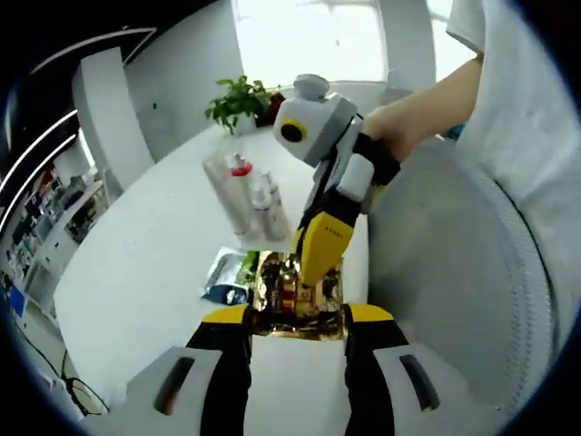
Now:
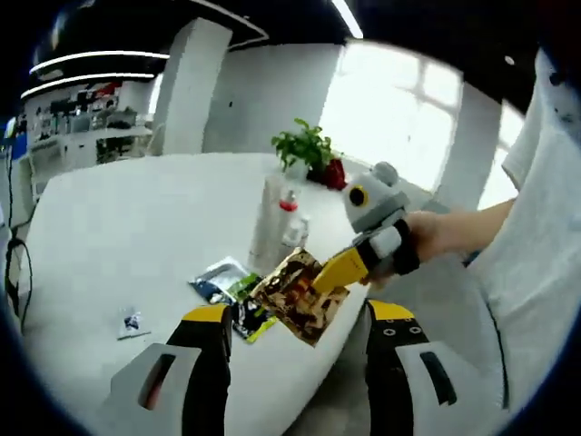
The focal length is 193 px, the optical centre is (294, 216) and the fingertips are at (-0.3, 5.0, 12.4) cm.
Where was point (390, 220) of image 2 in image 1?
[347, 142]
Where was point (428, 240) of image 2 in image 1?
[398, 139]
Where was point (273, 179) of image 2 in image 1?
[212, 159]
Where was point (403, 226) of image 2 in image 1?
[365, 142]
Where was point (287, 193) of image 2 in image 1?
[234, 159]
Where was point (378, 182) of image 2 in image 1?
[306, 103]
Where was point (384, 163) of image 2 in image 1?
[305, 77]
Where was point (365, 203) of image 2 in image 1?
[305, 134]
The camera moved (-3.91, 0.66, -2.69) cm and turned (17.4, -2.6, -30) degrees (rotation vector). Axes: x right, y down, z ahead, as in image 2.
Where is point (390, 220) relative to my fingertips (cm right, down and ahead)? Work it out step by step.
Same point in image 1: (347, 142)
Lens distortion: too large to triangulate
Depth ≈ 19.9 cm
Right of the camera ≈ 10.9 cm
Down from the camera ≈ 0.4 cm
Offset = (right, down, depth) - fingertips = (10.9, 0.4, 19.9) - (-0.3, 5.0, 12.4) = (11.2, -4.6, 7.5) cm
Between the fingers? no
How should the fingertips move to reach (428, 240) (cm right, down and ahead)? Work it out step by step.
Same point in image 1: (398, 139)
Lens distortion: too large to triangulate
Depth ≈ 20.1 cm
Right of the camera ≈ 17.0 cm
Down from the camera ≈ 3.0 cm
Offset = (right, down, depth) - fingertips = (17.0, 3.0, 20.1) - (-0.3, 5.0, 12.4) = (17.3, -2.0, 7.7) cm
Between the fingers? no
